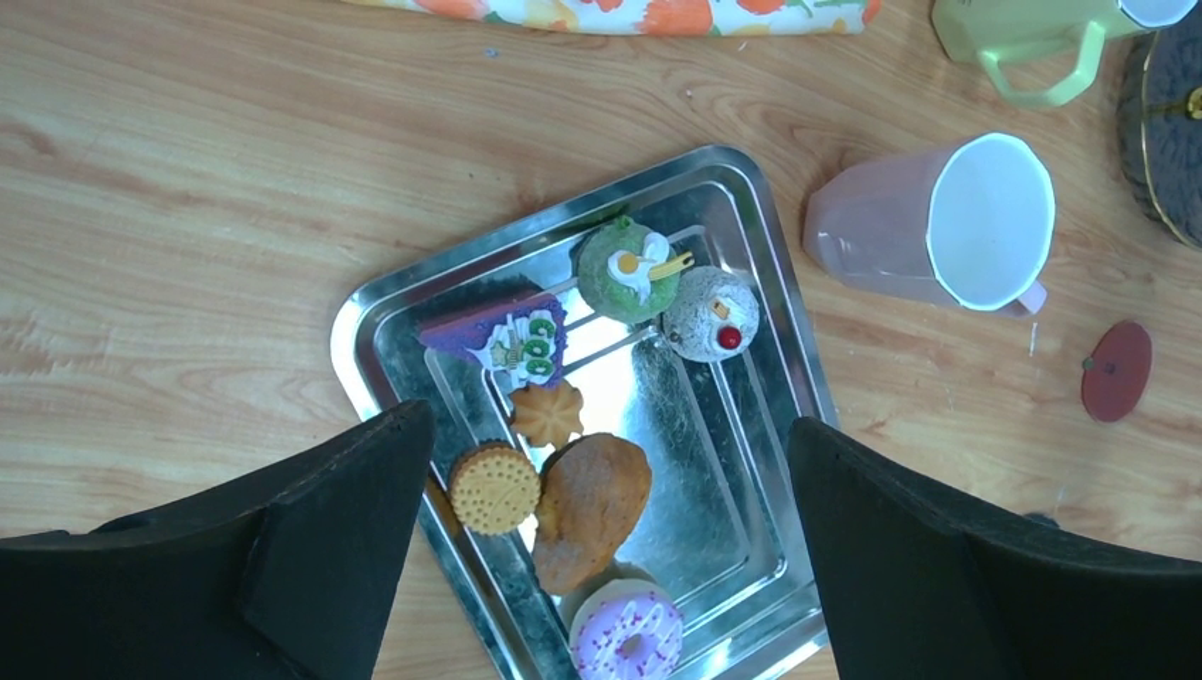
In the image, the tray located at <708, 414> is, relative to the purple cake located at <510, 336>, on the right.
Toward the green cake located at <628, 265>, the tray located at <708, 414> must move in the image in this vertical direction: up.
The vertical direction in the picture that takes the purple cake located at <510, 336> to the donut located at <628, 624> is down.
